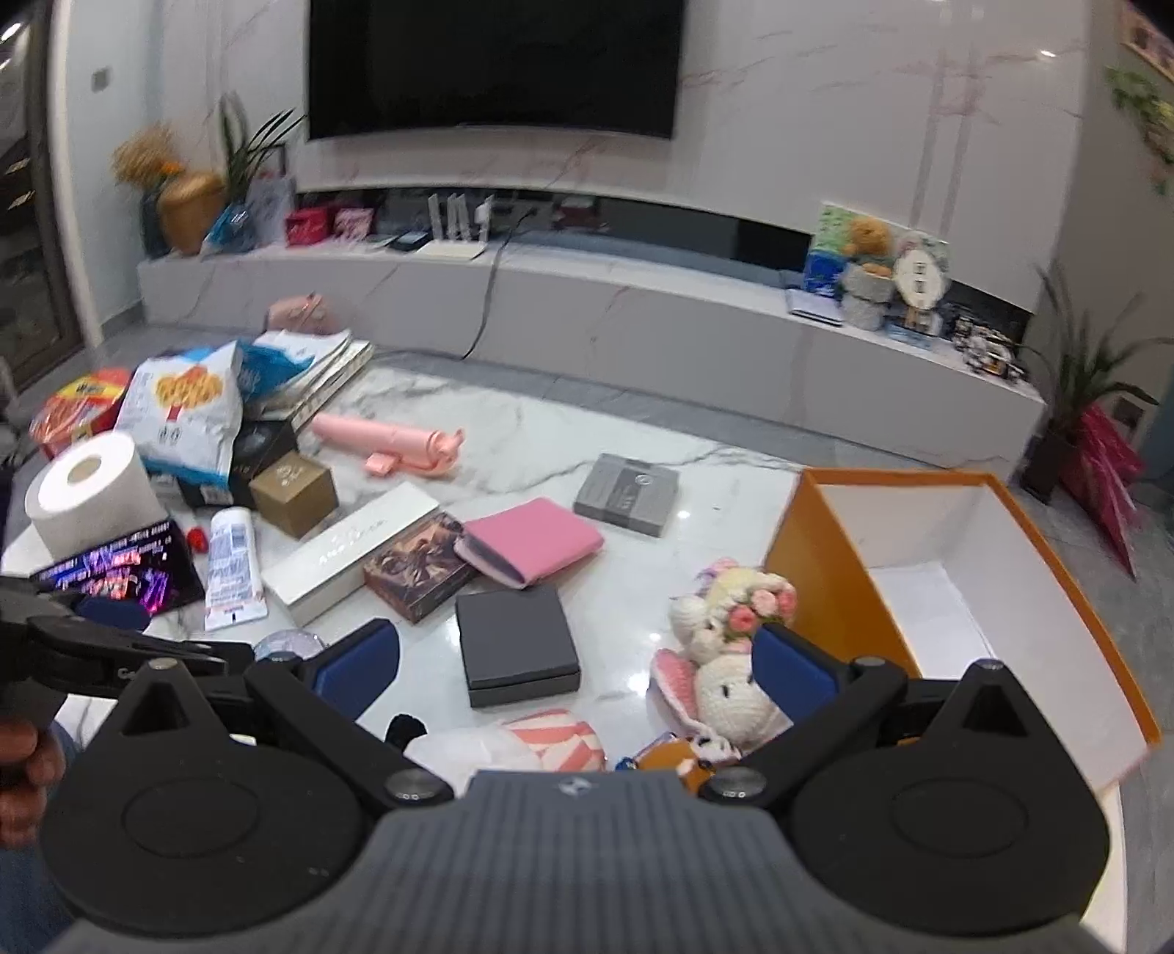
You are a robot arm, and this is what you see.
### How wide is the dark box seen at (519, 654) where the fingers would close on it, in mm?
roughly 73 mm

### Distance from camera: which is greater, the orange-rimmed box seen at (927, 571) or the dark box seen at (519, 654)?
the orange-rimmed box

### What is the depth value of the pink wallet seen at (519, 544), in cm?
roughly 42.6 cm

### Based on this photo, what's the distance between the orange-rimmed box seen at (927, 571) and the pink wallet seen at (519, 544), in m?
roughly 0.382 m

